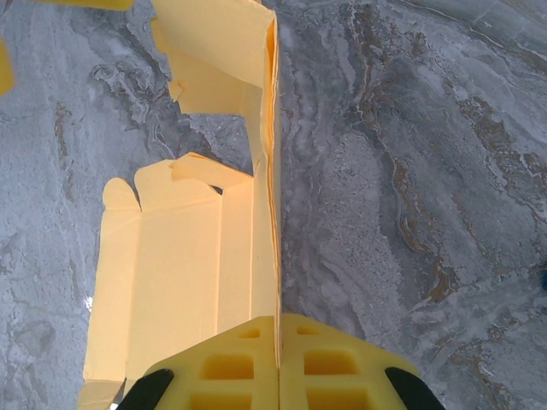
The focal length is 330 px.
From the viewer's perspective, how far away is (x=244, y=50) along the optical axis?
9.9 centimetres

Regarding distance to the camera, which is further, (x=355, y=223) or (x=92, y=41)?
(x=92, y=41)

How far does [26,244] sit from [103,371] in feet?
0.50

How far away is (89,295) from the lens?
0.30m

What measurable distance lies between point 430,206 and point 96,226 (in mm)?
309

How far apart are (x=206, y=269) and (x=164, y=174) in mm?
89

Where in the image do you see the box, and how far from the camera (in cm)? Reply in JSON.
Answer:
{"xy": [171, 282], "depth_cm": 27.1}

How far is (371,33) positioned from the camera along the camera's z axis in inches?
13.79

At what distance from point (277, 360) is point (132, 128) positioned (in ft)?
1.11

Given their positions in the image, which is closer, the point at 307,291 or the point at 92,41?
the point at 307,291

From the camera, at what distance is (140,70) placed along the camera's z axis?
1.216 ft

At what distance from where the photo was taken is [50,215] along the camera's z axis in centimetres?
32.8

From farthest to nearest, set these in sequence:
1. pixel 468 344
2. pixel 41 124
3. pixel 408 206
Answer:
1. pixel 41 124
2. pixel 408 206
3. pixel 468 344

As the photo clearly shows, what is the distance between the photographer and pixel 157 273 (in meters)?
0.28

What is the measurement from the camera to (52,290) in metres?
0.30

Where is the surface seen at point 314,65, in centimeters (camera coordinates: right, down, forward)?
(4.1, -14.6, 34.7)

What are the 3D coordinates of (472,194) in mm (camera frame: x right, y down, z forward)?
(172, -10, 288)

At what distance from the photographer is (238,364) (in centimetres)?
7.3
